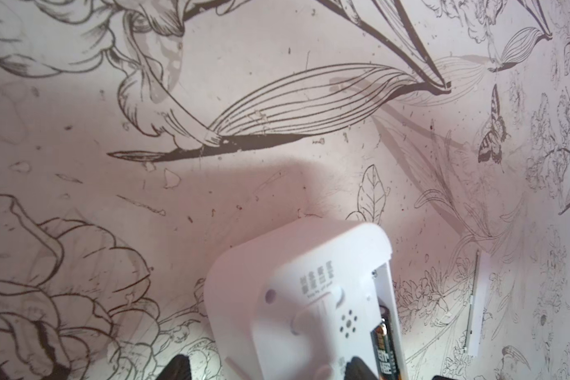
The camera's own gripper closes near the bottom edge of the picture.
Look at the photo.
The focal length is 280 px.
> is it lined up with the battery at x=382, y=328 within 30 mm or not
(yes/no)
no
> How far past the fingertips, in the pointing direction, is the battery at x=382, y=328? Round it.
The remaining forward travel before the fingers are even with the battery at x=382, y=328 is 3 cm.
